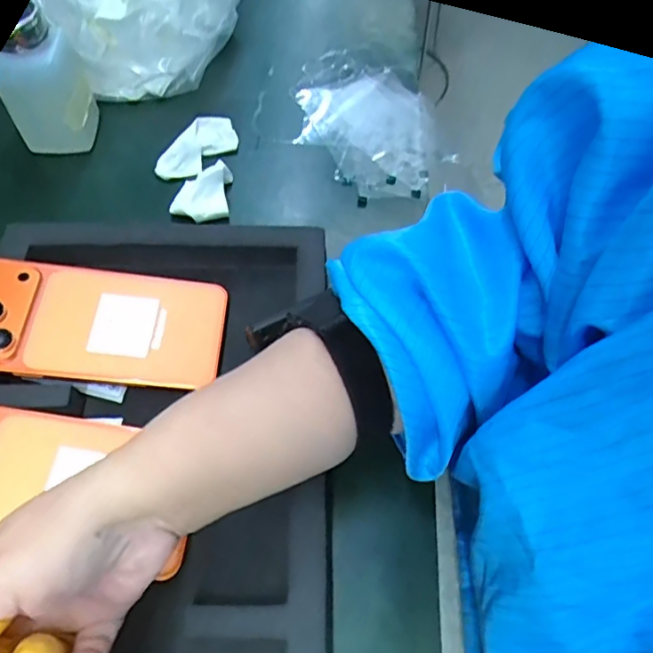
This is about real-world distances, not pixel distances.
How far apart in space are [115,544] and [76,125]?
0.339 metres

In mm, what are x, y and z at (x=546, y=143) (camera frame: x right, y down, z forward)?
(88, -73, 216)

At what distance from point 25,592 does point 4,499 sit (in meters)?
0.110

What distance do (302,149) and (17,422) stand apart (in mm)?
290

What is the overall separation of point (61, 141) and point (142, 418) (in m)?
0.244

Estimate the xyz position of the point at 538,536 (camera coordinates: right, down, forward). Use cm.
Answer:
(7.8, 7.7, 19.8)

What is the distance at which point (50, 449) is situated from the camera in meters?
0.298

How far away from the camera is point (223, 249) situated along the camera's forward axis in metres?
0.371

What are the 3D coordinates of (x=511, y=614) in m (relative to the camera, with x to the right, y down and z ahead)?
(0.074, 0.115, 0.217)

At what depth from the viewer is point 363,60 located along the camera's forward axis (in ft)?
1.600

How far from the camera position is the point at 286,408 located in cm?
23.0

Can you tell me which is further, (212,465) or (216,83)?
(216,83)

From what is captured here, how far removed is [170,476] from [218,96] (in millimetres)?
369

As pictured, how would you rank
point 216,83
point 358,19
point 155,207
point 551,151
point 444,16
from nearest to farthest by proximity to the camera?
point 551,151, point 155,207, point 216,83, point 358,19, point 444,16

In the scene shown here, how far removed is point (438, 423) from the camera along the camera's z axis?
0.799ft

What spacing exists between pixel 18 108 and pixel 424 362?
0.372 meters

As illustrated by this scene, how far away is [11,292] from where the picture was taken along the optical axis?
334mm

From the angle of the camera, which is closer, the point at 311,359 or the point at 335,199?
the point at 311,359

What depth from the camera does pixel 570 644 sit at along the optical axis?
0.203 meters

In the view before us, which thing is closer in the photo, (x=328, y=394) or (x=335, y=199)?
(x=328, y=394)

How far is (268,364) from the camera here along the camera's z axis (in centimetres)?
24.6

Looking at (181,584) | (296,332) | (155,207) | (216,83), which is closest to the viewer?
(296,332)

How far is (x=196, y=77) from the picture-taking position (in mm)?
464
